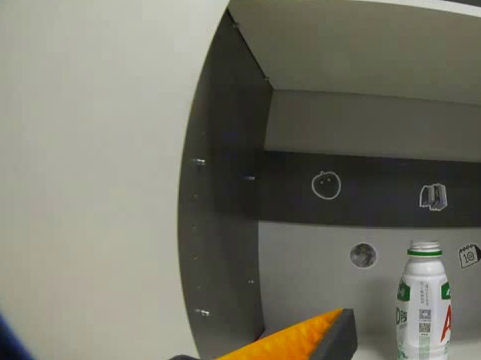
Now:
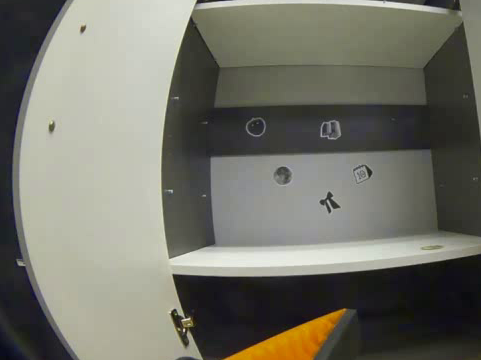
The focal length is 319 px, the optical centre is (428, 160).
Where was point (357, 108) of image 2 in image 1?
[470, 168]
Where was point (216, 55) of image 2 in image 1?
[268, 70]
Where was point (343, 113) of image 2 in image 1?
[451, 174]
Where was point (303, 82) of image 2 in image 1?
[397, 123]
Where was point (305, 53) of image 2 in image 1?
[407, 83]
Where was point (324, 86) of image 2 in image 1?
[427, 131]
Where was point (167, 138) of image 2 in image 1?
[186, 242]
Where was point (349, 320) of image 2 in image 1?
on the gripper
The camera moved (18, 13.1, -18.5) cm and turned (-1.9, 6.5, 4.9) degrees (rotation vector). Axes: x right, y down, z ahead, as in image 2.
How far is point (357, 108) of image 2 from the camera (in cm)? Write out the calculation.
Same point in image 1: (470, 168)
Lens distortion: too large to triangulate
Depth ≈ 73.4 cm
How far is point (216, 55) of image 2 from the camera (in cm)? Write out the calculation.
Same point in image 1: (268, 70)
Lens distortion: too large to triangulate
Depth ≈ 57.0 cm
